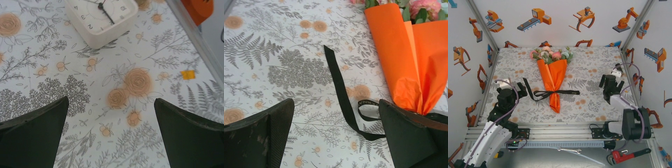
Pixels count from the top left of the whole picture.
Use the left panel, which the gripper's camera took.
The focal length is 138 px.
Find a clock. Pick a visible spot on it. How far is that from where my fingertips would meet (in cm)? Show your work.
Where the fingertips would meet: at (111, 101), depth ≈ 14.9 cm
Clock: at (101, 19), depth ≈ 19.4 cm
Forward = object depth − fingertip depth = 19.4 − 14.9 = 4.5 cm
Right of the fingertips ≈ -1.4 cm
Down from the fingertips ≈ -11.0 cm
Distance = √(forward² + right² + down²) = √(4.5² + (-1.4)² + (-11.0)²) = 12.0 cm
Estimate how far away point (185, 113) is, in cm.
9.9
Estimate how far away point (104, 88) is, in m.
0.21
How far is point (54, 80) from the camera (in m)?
0.20
